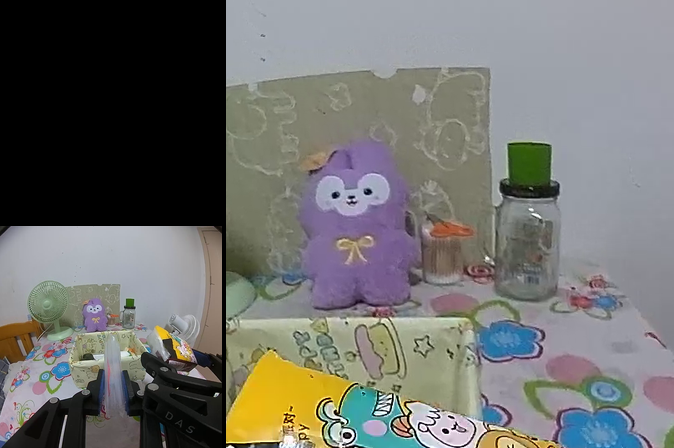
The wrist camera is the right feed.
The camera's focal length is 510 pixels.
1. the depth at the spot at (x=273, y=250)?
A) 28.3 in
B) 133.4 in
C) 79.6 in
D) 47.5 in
A
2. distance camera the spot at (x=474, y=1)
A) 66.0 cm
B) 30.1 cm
A
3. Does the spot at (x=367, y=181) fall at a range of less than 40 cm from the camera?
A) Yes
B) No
B
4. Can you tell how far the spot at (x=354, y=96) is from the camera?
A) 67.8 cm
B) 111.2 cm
A
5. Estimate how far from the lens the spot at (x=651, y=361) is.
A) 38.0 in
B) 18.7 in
B
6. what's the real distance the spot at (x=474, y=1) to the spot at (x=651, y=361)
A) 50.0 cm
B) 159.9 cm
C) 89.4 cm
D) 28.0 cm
A
